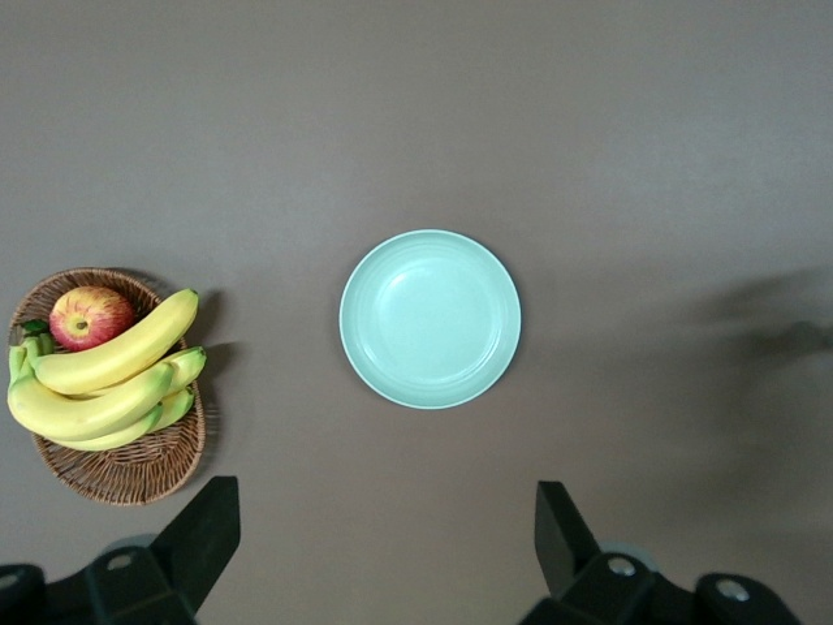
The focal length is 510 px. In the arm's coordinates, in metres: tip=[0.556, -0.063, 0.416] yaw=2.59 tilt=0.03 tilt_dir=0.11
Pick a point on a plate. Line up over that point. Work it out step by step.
Plate: pixel (430, 315)
Spot straight below the gripper: (420, 334)
Offset right in the picture ~ 0.012 m
Offset up in the picture ~ 0.021 m
Picture right, in the arm's axes = (cos(yaw), sin(yaw)) = (cos(2.59), sin(2.59)) = (-0.852, 0.524)
Picture up, in the arm's axes = (-sin(yaw), cos(yaw)) = (-0.524, -0.852)
Move = offset right * picture right + offset up * picture up = 0.012 * (-0.852, 0.524) + 0.021 * (-0.524, -0.852) = (-0.021, -0.012) m
Target = tip + move = (0.556, -0.063) + (-0.021, -0.012) = (0.535, -0.075) m
Distance to move = sqrt((-0.021)**2 + (-0.012)**2) = 0.024 m
Lined up before the move (within 0.02 m)? 0.024 >= 0.02, so no
